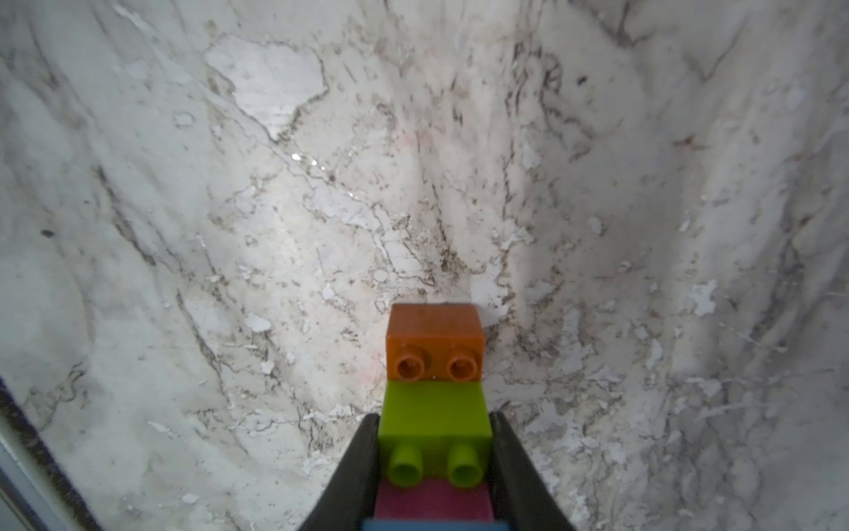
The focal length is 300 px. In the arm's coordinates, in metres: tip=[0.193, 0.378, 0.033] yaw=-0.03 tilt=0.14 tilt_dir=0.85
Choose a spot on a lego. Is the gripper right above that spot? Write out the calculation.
Lego: at (434, 334)
Where the gripper would land: (428, 434)
Gap right in the picture ≈ 0.002 m
Gap up in the picture ≈ 0.029 m
Picture right, in the arm's axes = (cos(yaw), sin(yaw)) = (cos(-0.03), sin(-0.03)) = (1.000, -0.030)
Picture up, in the arm's axes = (-sin(yaw), cos(yaw)) = (0.030, 1.000)
Move = gap right * picture right + gap up * picture up = 0.002 * (1.000, -0.030) + 0.029 * (0.030, 1.000) = (0.003, 0.029) m
Goal = tip + move = (0.193, 0.378) + (0.003, 0.029) = (0.196, 0.407) m
Length of the move = sqrt(0.003^2 + 0.029^2) = 0.029 m
Lined up (within 0.02 m)? 0.029 >= 0.02, so no
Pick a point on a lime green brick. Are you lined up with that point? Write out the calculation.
Lime green brick: at (434, 434)
Where the gripper would land: (428, 434)
Gap right in the picture ≈ 0.001 m
Gap up in the picture ≈ 0.014 m
Picture right, in the arm's axes = (cos(yaw), sin(yaw)) = (cos(-0.03), sin(-0.03)) = (1.000, -0.030)
Picture up, in the arm's axes = (-sin(yaw), cos(yaw)) = (0.030, 1.000)
Move = gap right * picture right + gap up * picture up = 0.001 * (1.000, -0.030) + 0.014 * (0.030, 1.000) = (0.001, 0.014) m
Goal = tip + move = (0.193, 0.378) + (0.001, 0.014) = (0.194, 0.392) m
Length of the move = sqrt(0.001^2 + 0.014^2) = 0.014 m
Lined up (within 0.02 m)? 0.014 < 0.02, so yes
